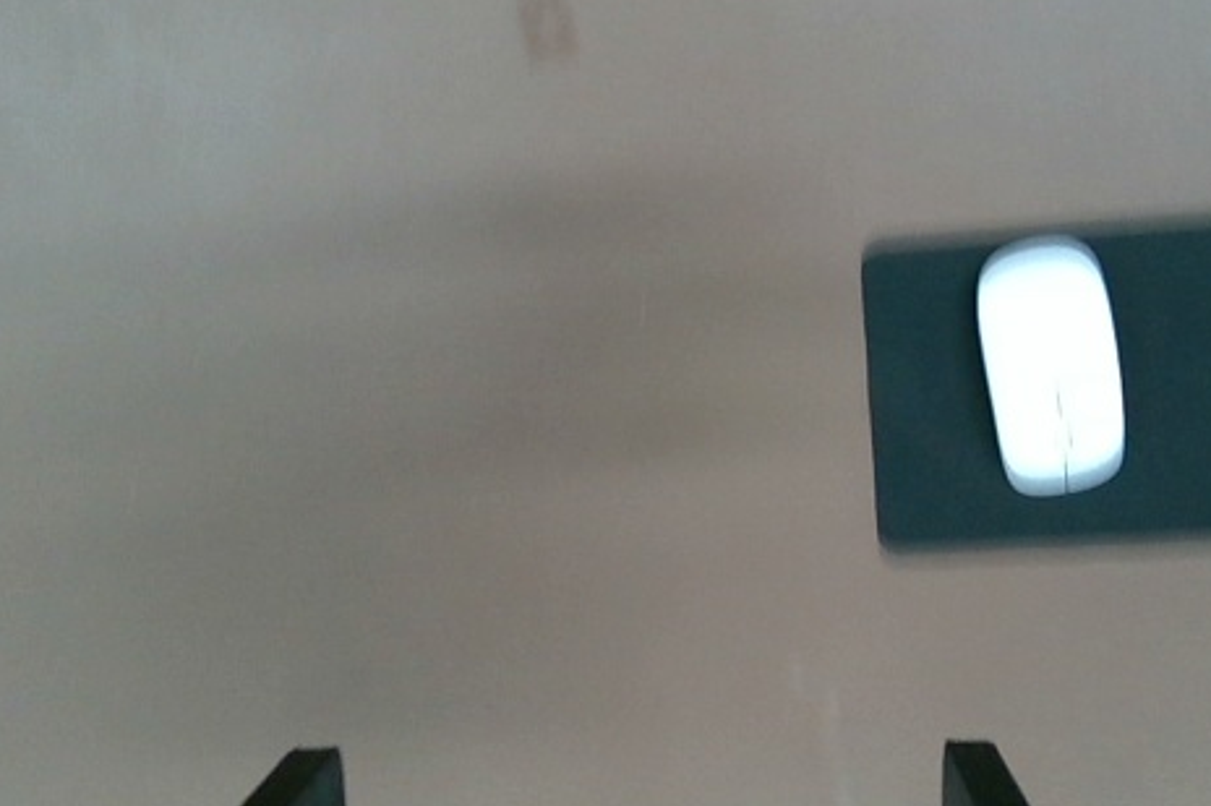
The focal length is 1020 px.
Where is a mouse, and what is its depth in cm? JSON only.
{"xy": [1045, 296], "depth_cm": 45.3}
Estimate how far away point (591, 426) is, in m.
0.51
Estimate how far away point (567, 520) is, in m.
0.53
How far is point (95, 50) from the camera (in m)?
0.47
